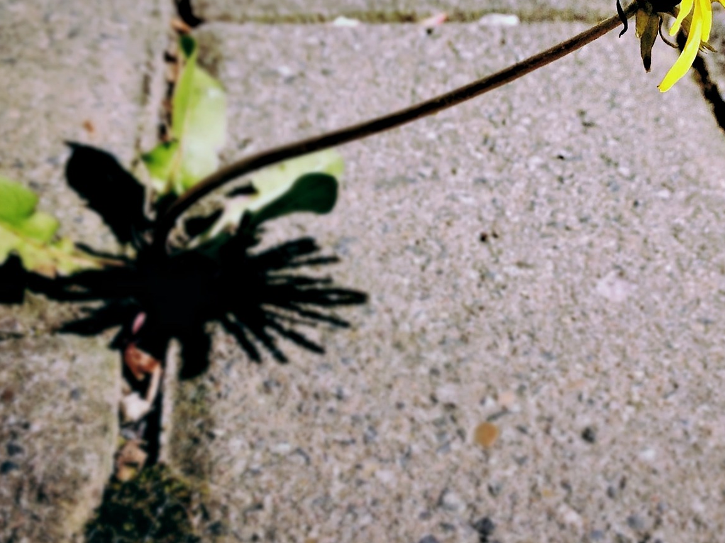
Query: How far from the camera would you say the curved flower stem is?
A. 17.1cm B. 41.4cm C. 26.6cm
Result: A. 17.1cm
